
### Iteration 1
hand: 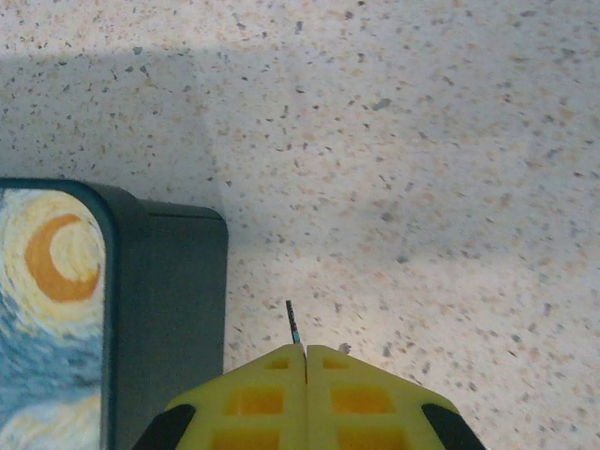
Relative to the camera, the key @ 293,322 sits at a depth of 149 millimetres.

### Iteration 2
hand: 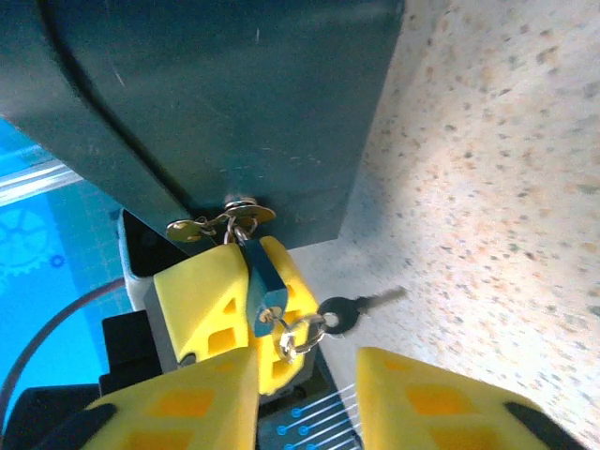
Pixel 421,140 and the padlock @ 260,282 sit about 80 millimetres from each other.
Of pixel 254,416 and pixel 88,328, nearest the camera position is pixel 254,416.
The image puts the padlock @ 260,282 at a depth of 116 millimetres.

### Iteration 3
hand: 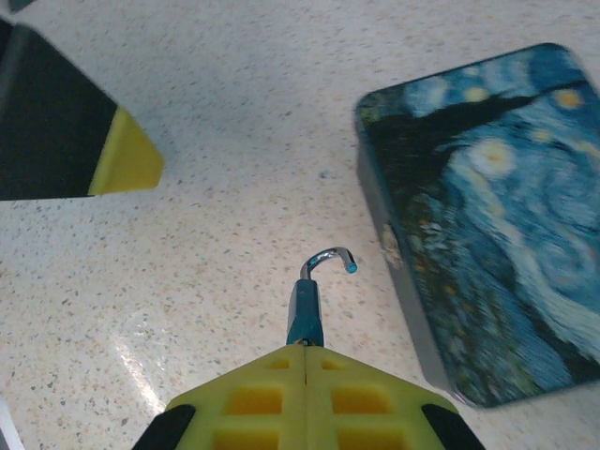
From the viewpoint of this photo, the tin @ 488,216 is 182 millimetres away.
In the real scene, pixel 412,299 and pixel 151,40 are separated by 336 millimetres, point to point.
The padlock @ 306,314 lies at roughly 103 millimetres from the camera.
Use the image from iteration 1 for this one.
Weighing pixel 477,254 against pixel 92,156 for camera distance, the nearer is pixel 477,254.
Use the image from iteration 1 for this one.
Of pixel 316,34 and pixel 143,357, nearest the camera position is pixel 143,357.
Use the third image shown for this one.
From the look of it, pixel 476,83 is 207 millimetres from the camera.
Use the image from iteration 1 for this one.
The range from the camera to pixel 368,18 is 144 millimetres.
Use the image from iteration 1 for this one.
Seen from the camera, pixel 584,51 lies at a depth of 132 millimetres.
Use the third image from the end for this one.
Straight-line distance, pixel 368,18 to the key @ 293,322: 124 millimetres.
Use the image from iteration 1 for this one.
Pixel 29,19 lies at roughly 168 millimetres from the camera.
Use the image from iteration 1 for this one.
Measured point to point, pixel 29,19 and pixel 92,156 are 72 millimetres apart.
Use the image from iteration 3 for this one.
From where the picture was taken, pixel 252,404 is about 73 millimetres away.
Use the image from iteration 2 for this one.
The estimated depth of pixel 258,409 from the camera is 158 millimetres.
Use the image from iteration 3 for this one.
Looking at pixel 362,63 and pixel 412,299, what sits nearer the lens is pixel 412,299.
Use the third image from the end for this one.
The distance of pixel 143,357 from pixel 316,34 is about 132 millimetres.
